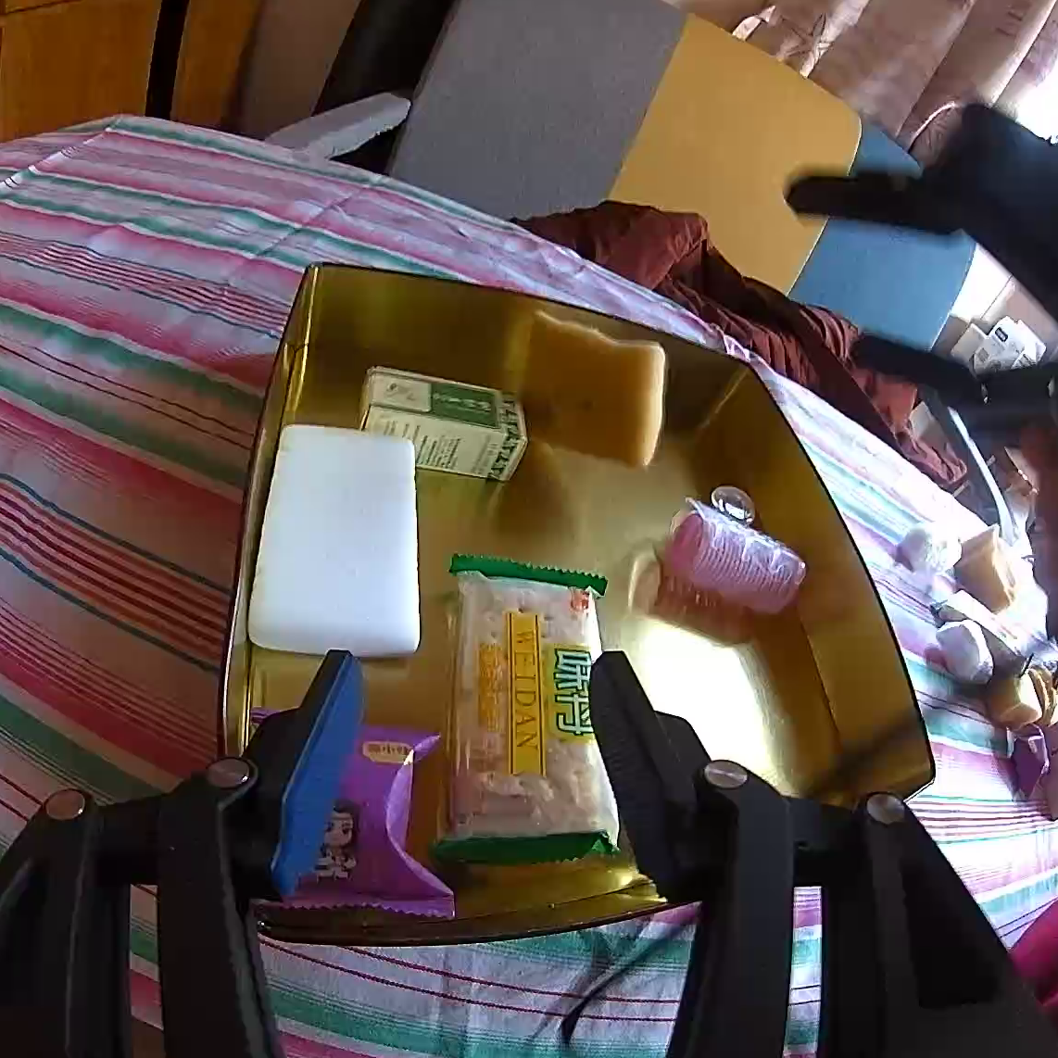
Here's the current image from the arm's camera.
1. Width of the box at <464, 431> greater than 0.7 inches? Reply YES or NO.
YES
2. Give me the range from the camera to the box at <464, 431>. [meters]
About 0.244 meters.
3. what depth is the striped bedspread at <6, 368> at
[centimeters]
I'd estimate 21.7 centimeters.
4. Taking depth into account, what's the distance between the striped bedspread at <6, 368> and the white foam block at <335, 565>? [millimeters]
Approximately 221 millimeters.
